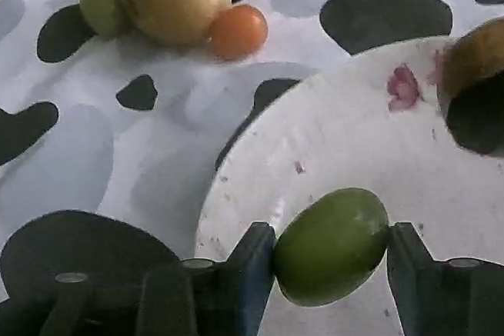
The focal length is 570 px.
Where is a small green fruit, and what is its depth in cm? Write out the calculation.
Position in the image: (332, 246)
Edge pixels: (305, 209), (359, 286)
Size in pixels = √((359 - 305)² + (286 - 209)²) = 94 px
Physical size ≈ 2.4 cm
Depth = focal length · physical size / size in pixels = 570 · 2.4 / 94 = 14.6 cm
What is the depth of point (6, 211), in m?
0.21
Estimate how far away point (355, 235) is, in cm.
14.0
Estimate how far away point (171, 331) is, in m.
0.08
